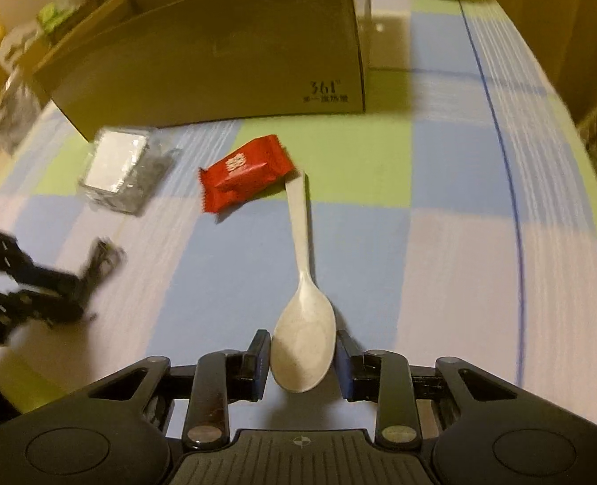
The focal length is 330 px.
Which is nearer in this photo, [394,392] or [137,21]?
[394,392]

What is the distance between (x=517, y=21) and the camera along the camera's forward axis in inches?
19.61

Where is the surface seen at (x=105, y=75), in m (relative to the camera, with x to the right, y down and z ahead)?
(-0.184, -0.162, 0.249)

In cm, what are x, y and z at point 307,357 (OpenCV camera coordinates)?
(0.4, 5.0, 13.8)

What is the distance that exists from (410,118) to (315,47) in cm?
9.7

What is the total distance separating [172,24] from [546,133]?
1.050 feet

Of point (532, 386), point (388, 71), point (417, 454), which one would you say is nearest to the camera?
point (417, 454)

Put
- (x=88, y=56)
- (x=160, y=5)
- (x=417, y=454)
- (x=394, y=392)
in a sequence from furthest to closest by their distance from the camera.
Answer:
(x=160, y=5)
(x=88, y=56)
(x=394, y=392)
(x=417, y=454)

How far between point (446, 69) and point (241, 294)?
0.29 metres

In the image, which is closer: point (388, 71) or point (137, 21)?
point (137, 21)

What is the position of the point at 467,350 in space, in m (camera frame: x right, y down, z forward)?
(0.091, 0.057, 0.155)

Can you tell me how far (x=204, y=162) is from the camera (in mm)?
270

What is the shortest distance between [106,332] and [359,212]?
198mm

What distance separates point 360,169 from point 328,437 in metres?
0.20

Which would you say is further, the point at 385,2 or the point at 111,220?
the point at 385,2

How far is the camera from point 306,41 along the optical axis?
20.7cm

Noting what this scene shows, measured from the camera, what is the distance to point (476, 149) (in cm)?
22.2

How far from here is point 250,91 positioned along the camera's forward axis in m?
0.26

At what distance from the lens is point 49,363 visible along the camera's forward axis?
0.658 feet

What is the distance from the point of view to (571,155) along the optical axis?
0.20 metres

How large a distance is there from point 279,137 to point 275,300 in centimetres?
14.2

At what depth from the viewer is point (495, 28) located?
31.3 centimetres

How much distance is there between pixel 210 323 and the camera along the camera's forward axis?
194 millimetres
